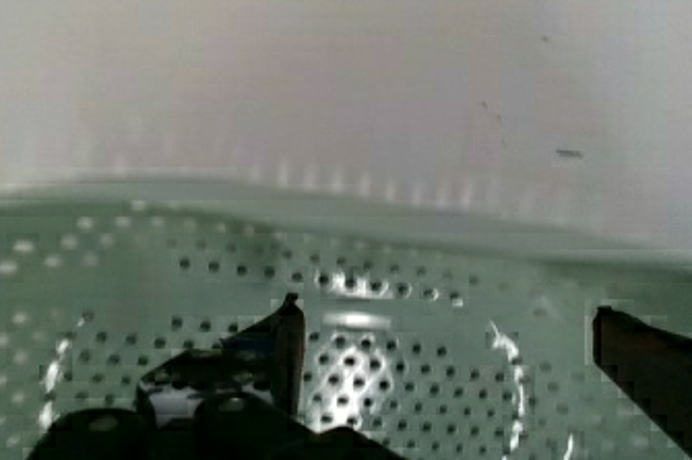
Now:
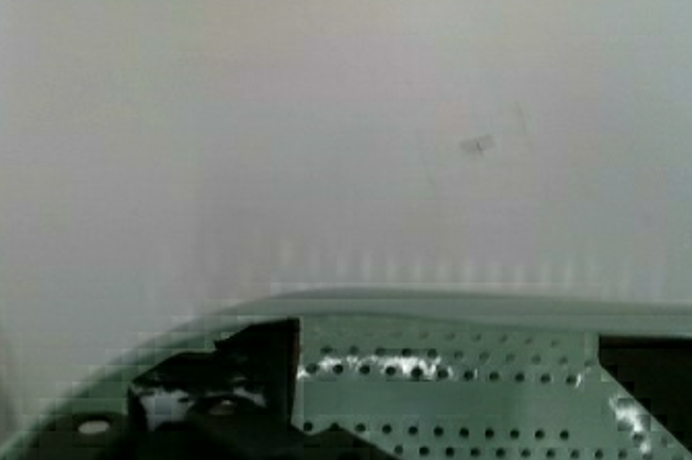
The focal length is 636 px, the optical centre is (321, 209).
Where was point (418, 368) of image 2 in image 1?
out of view
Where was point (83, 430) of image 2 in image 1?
on the gripper
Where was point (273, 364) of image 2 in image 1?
on the gripper
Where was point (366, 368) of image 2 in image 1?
out of view
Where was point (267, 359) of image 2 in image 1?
on the gripper
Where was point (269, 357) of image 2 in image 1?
on the gripper
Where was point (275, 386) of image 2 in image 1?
on the gripper
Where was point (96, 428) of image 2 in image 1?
on the gripper
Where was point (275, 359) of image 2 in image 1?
on the gripper
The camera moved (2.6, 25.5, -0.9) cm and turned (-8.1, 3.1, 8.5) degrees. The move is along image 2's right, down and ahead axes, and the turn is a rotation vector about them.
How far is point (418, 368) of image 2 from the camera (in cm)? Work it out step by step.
Match in image 1: out of view, so can't triangulate
Depth by eye ≈ 19.2 cm
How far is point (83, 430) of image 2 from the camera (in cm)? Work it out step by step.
Match in image 1: it moves with the camera, so can't triangulate
Depth by eye ≈ 9.6 cm
